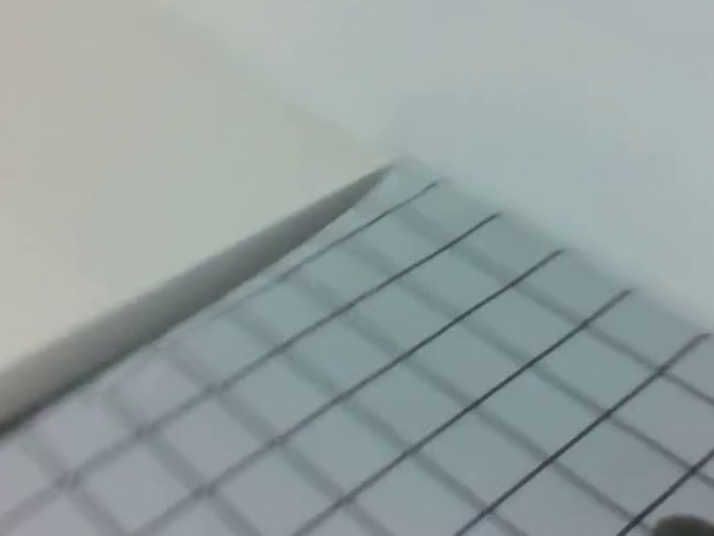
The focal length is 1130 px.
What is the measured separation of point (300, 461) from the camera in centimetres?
51.2

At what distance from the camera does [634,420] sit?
0.519 metres

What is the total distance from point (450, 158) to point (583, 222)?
0.333 feet

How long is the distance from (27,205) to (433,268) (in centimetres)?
26.7

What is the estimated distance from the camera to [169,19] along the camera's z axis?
883 mm

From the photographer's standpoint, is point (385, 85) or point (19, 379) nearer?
point (19, 379)

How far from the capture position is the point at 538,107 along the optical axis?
1.912ft

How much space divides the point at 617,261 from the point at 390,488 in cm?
18.3

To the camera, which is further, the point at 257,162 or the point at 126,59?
the point at 126,59

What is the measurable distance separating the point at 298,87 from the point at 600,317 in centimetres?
28.9

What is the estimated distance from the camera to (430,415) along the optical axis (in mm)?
530

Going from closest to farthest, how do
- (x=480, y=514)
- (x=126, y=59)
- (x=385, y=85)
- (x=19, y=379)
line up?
(x=480, y=514), (x=19, y=379), (x=385, y=85), (x=126, y=59)

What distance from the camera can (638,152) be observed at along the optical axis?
1.779 ft

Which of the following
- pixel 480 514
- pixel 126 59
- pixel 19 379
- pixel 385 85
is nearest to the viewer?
pixel 480 514

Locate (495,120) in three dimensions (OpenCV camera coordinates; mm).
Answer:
(75, -80, 615)

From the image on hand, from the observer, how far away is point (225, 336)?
581mm

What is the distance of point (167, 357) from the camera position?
574 mm

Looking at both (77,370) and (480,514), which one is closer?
(480,514)

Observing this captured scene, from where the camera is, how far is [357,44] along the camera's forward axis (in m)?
0.687

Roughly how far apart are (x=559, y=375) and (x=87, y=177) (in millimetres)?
344

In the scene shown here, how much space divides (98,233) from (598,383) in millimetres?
314

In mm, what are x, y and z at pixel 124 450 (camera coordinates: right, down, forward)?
(-108, 85, 530)

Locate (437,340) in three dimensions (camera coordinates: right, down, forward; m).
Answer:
(0.041, 0.036, 0.568)
